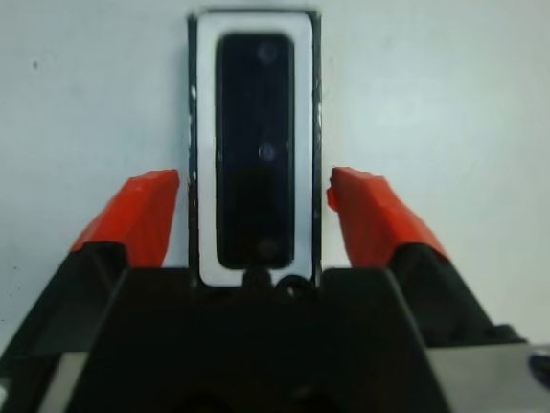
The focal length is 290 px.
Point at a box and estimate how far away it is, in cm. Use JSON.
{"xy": [203, 144], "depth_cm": 10.9}
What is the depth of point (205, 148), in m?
0.109
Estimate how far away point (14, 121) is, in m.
0.127
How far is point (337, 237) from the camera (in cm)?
13.3
